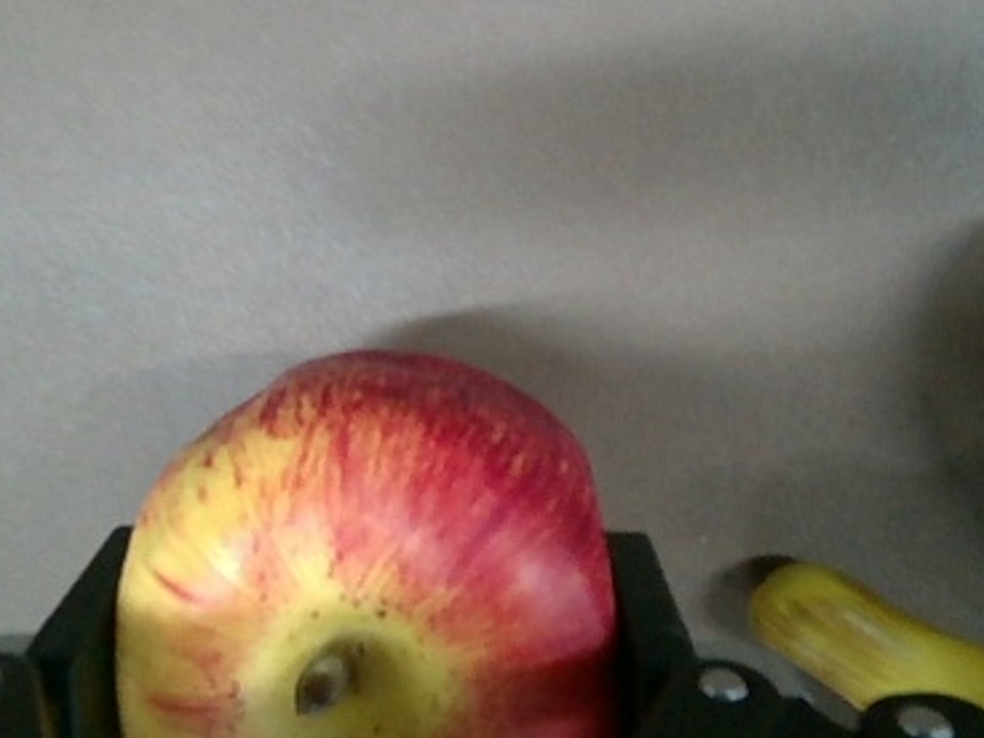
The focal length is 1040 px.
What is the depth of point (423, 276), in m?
0.195
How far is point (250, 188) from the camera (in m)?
0.199
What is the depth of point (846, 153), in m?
0.186
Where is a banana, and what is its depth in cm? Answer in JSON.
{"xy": [824, 621], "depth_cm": 17.5}
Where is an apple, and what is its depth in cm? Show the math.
Pixel: (367, 610)
Edge pixels: (118, 600), (613, 600)
Span in the image = 613 - 118 = 495 px
Actual span ≈ 6.2 cm
Depth = focal length * actual span / span in the image = 1040 * 6.2 / 495 = 13.0 cm
